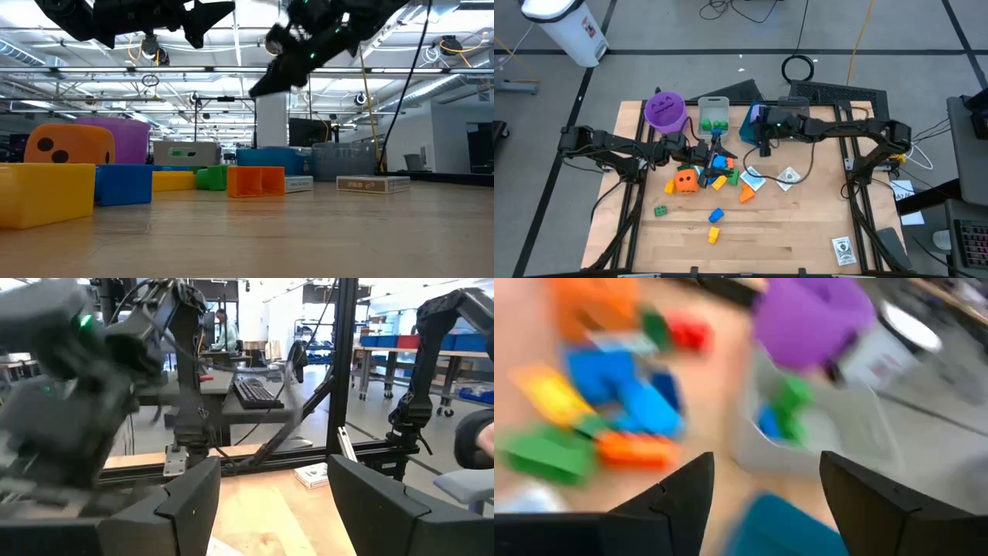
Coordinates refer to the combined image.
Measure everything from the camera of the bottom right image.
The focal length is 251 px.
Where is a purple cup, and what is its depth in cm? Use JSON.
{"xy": [815, 316], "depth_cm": 33.5}
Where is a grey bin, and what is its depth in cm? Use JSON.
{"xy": [833, 433], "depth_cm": 39.1}
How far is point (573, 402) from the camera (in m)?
0.241
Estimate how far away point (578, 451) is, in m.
0.212
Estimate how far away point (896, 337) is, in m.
1.600
